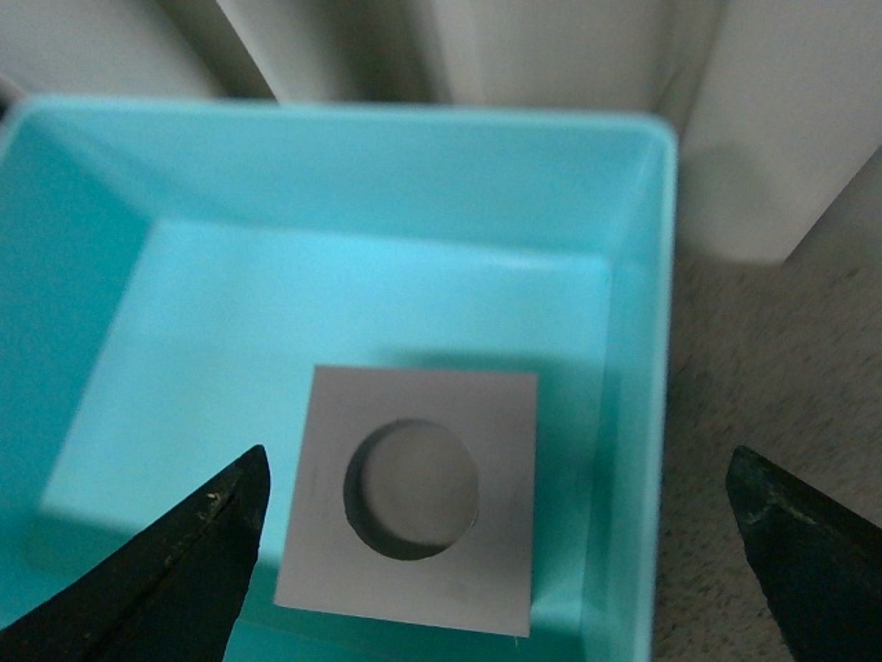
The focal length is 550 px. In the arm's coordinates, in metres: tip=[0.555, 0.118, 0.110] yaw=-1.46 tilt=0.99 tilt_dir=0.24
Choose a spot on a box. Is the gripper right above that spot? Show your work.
Box: pixel (197, 251)
Spot straight below the gripper: (516, 526)
Error right in the picture ≈ -0.197 m
Error up in the picture ≈ 0.175 m
Picture right, in the arm's axes = (cos(yaw), sin(yaw)) = (cos(-1.46), sin(-1.46)) = (0.111, -0.994)
Picture up, in the arm's axes = (-sin(yaw), cos(yaw)) = (0.994, 0.111)
Move = error right · picture right + error up · picture up = -0.197 · (0.111, -0.994) + 0.175 · (0.994, 0.111) = (0.152, 0.215) m
Target = tip + move = (0.555, 0.118) + (0.152, 0.215) = (0.707, 0.333) m
Length of the move = √(0.152² + 0.215²) = 0.263 m
Lined up (within 0.02 m)? 0.263 ≥ 0.02, so no
